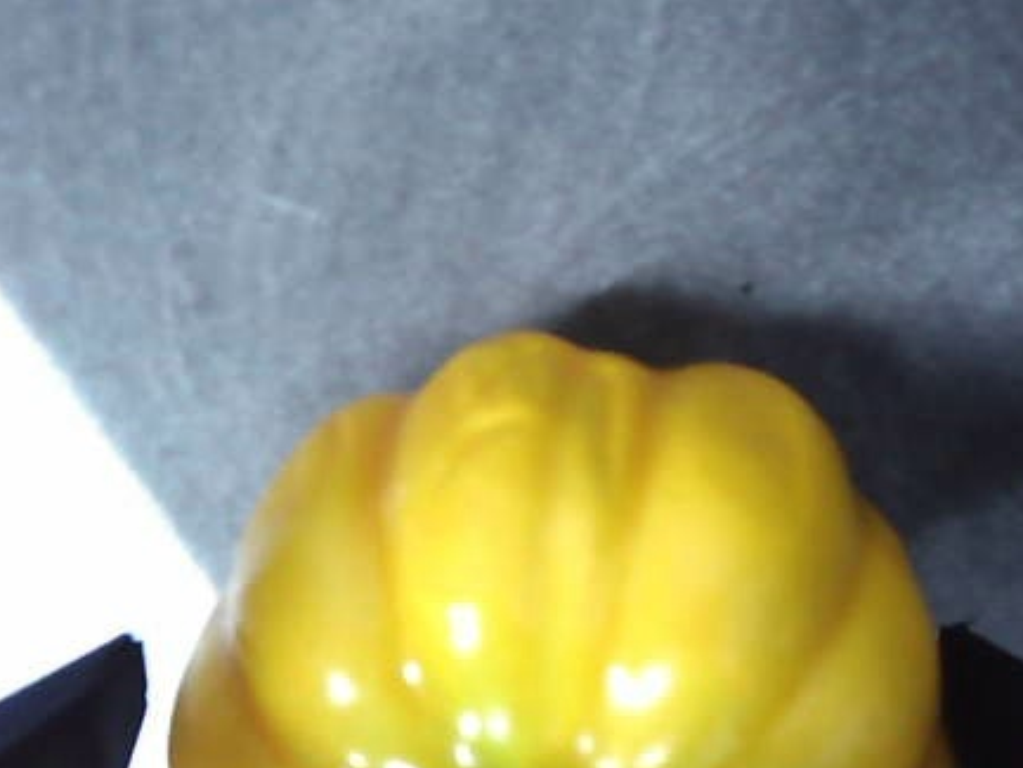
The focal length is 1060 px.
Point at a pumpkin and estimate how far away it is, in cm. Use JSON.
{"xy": [568, 674], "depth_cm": 8.9}
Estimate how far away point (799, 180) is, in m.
0.122
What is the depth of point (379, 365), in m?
0.139
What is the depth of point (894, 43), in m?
0.116
